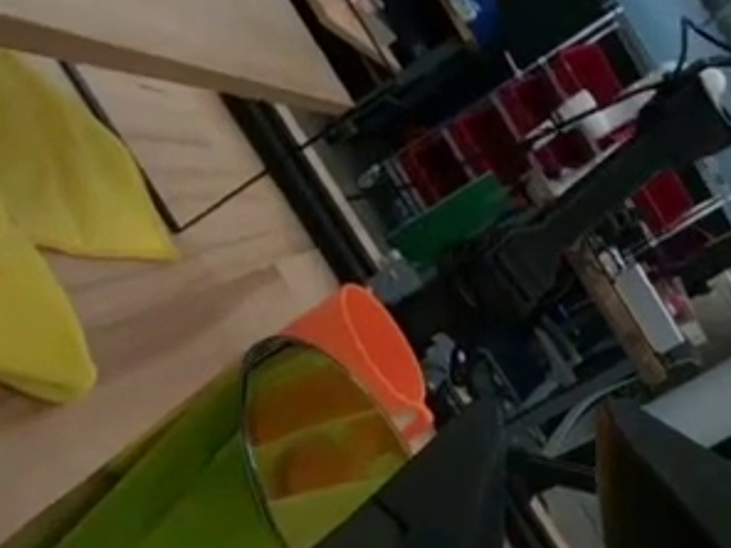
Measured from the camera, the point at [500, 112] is 409.2 centimetres away.
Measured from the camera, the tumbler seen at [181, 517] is 17.7 centimetres away.
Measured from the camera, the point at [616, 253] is 266.0 centimetres away.
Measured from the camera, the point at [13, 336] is 34.5 centimetres away.
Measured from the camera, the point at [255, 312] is 59.5 centimetres away.
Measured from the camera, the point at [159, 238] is 52.5 centimetres away.
